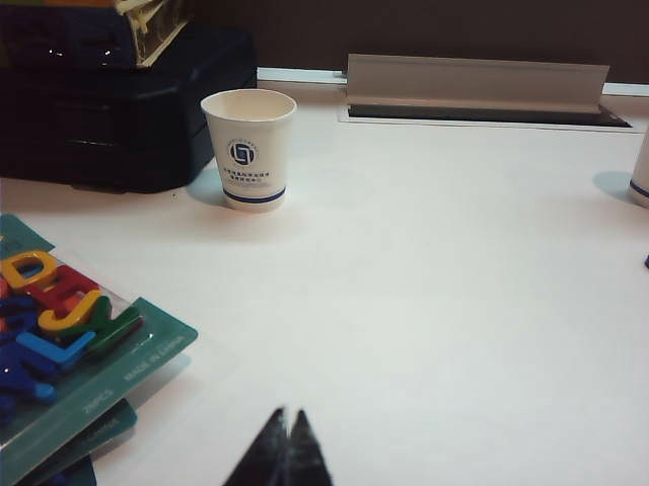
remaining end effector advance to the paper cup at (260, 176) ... 11.2 inches
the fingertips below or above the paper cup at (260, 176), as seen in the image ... below
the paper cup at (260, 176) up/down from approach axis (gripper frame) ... down by 2.1 inches
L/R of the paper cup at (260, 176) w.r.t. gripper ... left
